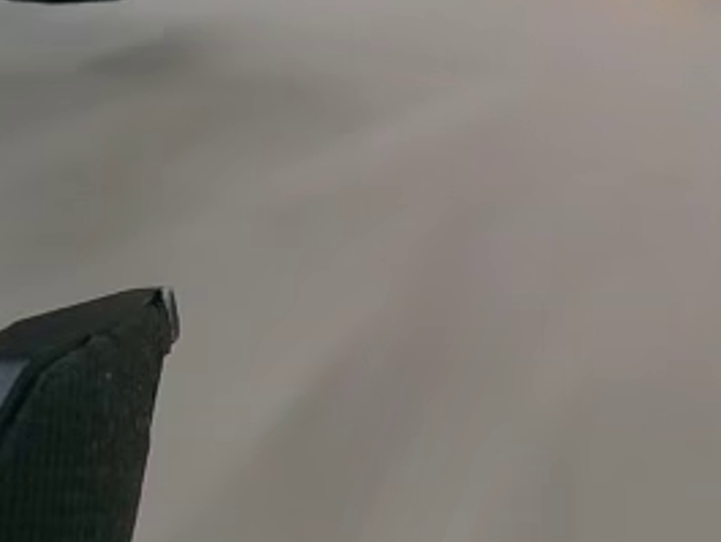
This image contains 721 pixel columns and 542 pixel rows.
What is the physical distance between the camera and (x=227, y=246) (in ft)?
0.743

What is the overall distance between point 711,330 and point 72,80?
6.99 inches

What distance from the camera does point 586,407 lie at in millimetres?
182

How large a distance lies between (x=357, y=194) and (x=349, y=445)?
77 millimetres

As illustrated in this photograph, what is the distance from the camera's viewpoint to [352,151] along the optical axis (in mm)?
256

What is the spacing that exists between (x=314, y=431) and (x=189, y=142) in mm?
104

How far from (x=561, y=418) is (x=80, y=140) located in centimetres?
14.0

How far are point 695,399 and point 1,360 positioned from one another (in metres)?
0.131

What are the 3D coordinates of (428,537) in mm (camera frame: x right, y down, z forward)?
(10, 40, 161)

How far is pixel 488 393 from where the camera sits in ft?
0.610

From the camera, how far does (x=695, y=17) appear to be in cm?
31.8

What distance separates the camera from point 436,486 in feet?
0.556

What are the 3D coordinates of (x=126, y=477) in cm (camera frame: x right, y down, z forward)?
(-1.9, 1.7, 9.3)

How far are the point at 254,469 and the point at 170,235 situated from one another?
0.238 feet

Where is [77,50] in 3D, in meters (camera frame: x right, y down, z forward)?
(-0.076, -0.060, 0.303)

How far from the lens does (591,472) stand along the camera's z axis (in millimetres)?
169

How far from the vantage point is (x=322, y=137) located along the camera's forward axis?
10.30 inches

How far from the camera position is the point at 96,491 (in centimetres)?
8.5
